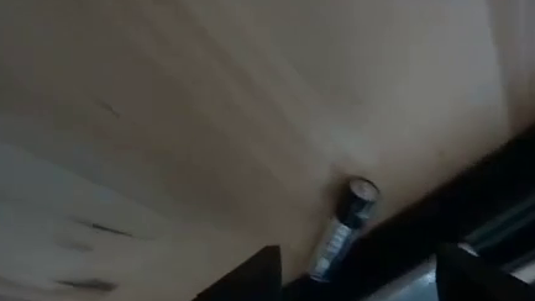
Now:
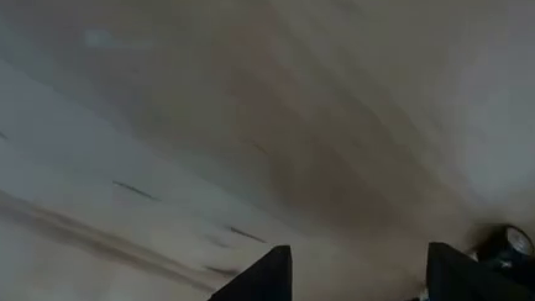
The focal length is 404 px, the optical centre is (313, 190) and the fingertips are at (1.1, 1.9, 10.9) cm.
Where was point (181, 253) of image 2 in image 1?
[23, 267]
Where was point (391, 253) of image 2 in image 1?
[264, 226]
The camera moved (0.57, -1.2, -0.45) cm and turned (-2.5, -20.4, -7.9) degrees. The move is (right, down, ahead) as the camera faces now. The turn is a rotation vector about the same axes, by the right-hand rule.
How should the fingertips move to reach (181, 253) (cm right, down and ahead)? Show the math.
Match in image 1: (23, 267)
Lens distortion: small
With the camera's turn undone = (23, 267) rotated by (2.5, 20.4, 7.9) degrees = (198, 213)
Shift in y = 213 - 253 = -40 px
Pixels from centre = 213 - 190 = 23 px
Depth = (focal length * move down - pixels from centre * move ahead) / shift = (404 * (-1.2) - 23 * (-0.45)) / (-40) = (-484.8 - (-10.35)) / (-40) = -474.45 / (-40) = 11.9 cm
Right of the camera = (x - centre x) * depth / focal length = (181 - 313) * 11.9 / 404 = -3.9 cm
Down from the camera = (y - centre y) * depth / focal length = (253 - 190) * 11.9 / 404 = 1.9 cm
From the fingertips = (right, down, depth) - fingertips = (-3.9, 1.9, 11.9) - (1.1, 1.9, 10.9) = (-5.0, 0.0, 1.0) cm
Between the fingers? maybe
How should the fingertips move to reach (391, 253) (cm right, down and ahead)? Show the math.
Match in image 1: (264, 226)
Lens distortion: small
With the camera's turn undone = (264, 226) rotated by (2.5, 20.4, 7.9) degrees = (406, 212)
Shift in y = 212 - 253 = -41 px
Pixels from centre = 212 - 190 = 22 px
Depth = (focal length * move down - pixels from centre * move ahead) / shift = (404 * (-1.2) - 22 * (-0.45)) / (-41) = (-484.8 - (-9.9)) / (-41) = -474.9 / (-41) = 11.6 cm
Right of the camera = (x - centre x) * depth / focal length = (391 - 313) * 11.6 / 404 = 2.2 cm
Down from the camera = (y - centre y) * depth / focal length = (253 - 190) * 11.6 / 404 = 1.8 cm
From the fingertips = (right, down, depth) - fingertips = (2.2, 1.8, 11.6) - (1.1, 1.9, 10.9) = (1.1, -0.1, 0.7) cm
Between the fingers? maybe
